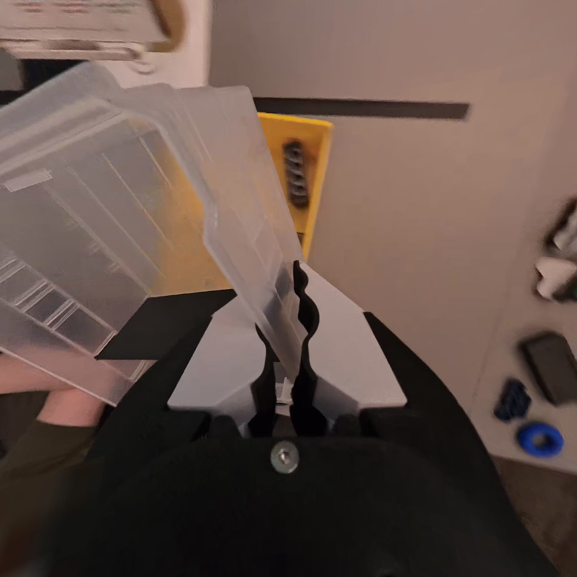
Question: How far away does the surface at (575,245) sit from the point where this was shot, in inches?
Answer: 14.8 inches

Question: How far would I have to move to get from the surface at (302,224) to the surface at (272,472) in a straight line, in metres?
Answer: 0.415 metres

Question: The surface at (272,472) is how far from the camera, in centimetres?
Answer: 4.9 centimetres

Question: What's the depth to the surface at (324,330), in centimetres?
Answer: 8.9 centimetres

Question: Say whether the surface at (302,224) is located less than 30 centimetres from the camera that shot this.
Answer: no

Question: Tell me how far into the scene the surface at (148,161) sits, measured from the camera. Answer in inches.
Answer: 6.9 inches

